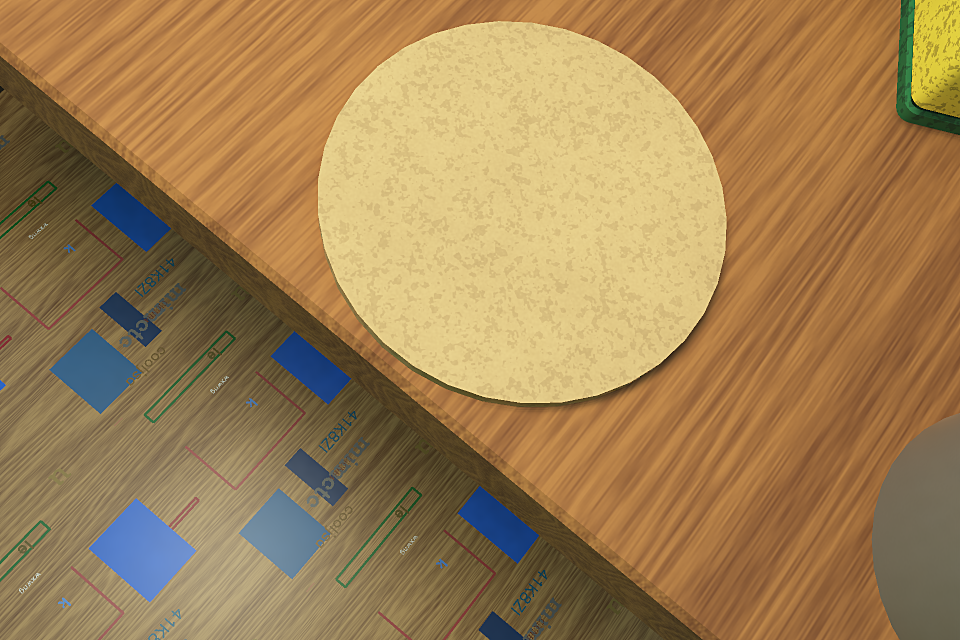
What is the direct line distance between pixel (704, 229) and the coaster located at (521, 214)? Measure in millimeters.
~44 mm.
Pixel (289, 181) to pixel (591, 165), how far? Measure in millimeters.
~71 mm.
How much distance separates the camera from the coaster located at (521, 214)? Measure in millimeters.
~224 mm.
Which has the larger distance to the camera, pixel (762, 484) or pixel (147, 431)?
Pixel (147, 431).
Measure the straight-line distance from pixel (586, 130) to pixel (762, 484). Measure in millimeters.
~92 mm.
Would you say pixel (591, 165) lies more than 330 mm from where the camera is? Write 1 for yes and 0 for no.
0
